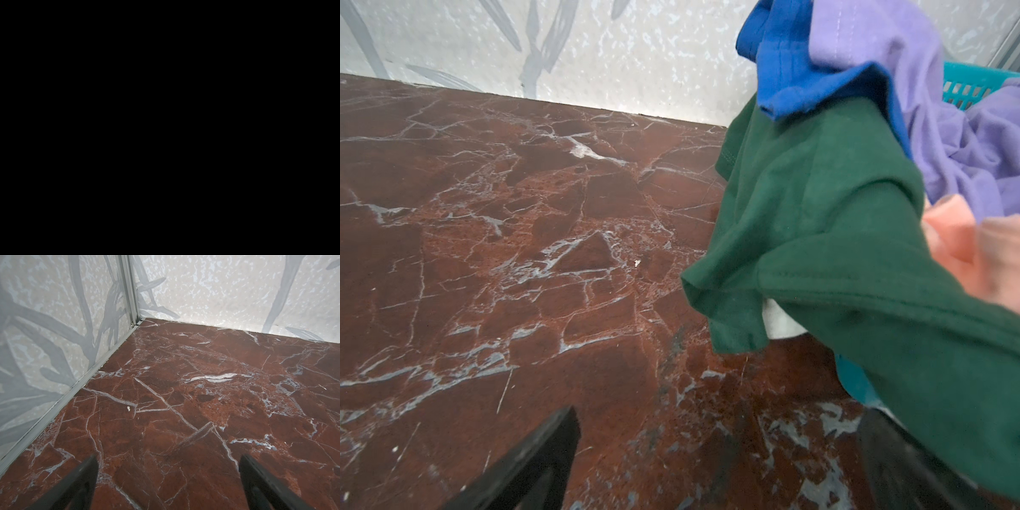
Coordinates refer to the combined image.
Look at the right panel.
Question: How far is it, along the gripper's heading, from the fingertips to the green shirt seen at 825,221? Round it. Don't use digits.
Answer: Four centimetres

Question: Lateral offset direction of the green shirt seen at 825,221 relative to the TCP: left or right?
Answer: Right

Question: Looking at the wrist camera feed, what's the up/down separation between the green shirt seen at 825,221 and the gripper's pointing line? Round it. Don't use digits.
Answer: Up: five centimetres

